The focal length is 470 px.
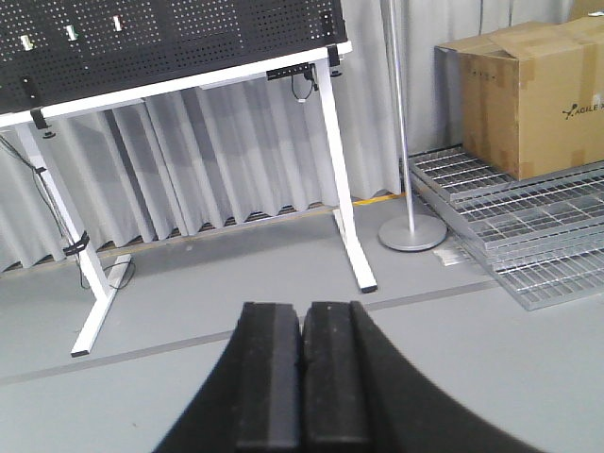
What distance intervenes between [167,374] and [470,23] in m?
1.963

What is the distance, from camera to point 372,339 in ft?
0.338

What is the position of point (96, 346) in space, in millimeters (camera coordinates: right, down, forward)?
(-741, 487, 1709)

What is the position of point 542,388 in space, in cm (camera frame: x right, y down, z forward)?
(60.4, 44.3, 119.2)

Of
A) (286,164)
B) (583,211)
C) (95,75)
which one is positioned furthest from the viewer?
(286,164)

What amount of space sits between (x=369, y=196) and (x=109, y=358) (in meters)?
1.358

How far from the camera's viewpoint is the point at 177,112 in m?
2.079

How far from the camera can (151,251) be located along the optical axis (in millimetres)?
2300

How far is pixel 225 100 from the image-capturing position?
2.118 meters

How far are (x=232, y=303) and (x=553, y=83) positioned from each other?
1.390m

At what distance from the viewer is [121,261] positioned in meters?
2.216

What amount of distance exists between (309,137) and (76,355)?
130.9 cm

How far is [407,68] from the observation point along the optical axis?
2.222 meters

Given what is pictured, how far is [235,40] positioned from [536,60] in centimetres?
101.0

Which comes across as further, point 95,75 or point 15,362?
point 15,362

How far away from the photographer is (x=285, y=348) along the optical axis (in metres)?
0.103

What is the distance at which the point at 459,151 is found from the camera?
217.3cm

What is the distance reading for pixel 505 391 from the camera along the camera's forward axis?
1204mm

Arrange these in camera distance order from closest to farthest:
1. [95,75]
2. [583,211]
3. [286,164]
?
1. [95,75]
2. [583,211]
3. [286,164]

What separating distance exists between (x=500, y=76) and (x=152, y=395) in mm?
1597

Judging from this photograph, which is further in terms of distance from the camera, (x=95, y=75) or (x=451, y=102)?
(x=451, y=102)

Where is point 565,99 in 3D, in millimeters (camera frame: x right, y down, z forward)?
(926, -397, 1662)

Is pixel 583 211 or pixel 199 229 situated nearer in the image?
pixel 583 211
